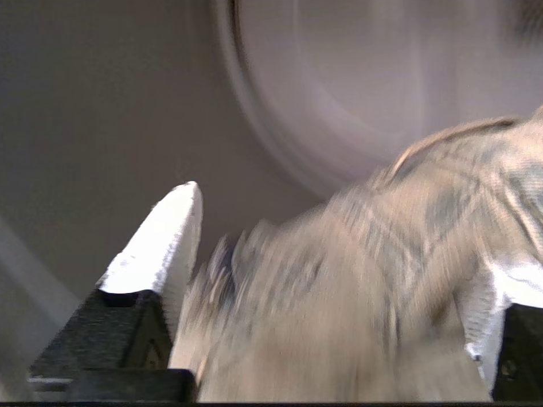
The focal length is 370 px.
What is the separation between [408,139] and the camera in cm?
63.7

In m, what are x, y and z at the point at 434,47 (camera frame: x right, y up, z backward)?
(0.247, 0.235, -0.551)

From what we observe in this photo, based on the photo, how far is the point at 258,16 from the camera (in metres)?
0.608

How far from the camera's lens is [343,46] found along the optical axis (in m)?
0.609

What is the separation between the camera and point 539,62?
49.6cm

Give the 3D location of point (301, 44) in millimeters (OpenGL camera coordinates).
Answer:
(50, 269, -627)

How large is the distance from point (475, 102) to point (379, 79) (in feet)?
0.500

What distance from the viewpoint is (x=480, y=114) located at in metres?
0.563

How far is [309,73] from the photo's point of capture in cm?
64.8

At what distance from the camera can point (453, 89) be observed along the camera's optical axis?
1.854ft

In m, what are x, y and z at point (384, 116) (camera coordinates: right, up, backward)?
(0.196, 0.151, -0.639)

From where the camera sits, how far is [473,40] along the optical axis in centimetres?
52.1

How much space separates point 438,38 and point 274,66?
26.3cm

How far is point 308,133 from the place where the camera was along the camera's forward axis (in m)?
0.685
